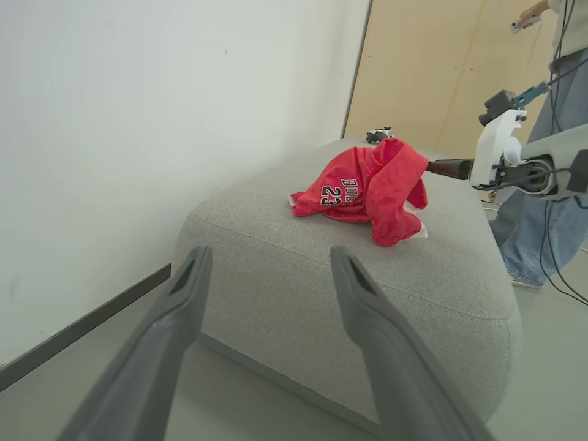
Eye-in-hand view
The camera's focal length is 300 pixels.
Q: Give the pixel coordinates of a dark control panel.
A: I can't tell, because I don't see any dark control panel.
Q: How far do you reckon the surface at [360, 376] is from the garment located at [369, 189] in metres? No need to be exact. Answer in a sentence.
A: The 3D distance between the surface at [360, 376] and the garment located at [369, 189] comes to 0.27 m.
Q: What's the distance between the surface at [297, 21] and the grey seat located at [315, 269] in metres? No need to be exact. Answer in a sentence.
A: The vector from the surface at [297, 21] to the grey seat located at [315, 269] has a length of 1.03 m.
Q: Find the floor and give the pixel.
A: [580, 359]
Q: Is the surface at [247, 49] set back farther from the camera than the white wall located at [68, 122]? Write 1 for yes and 0 for no.
A: 1
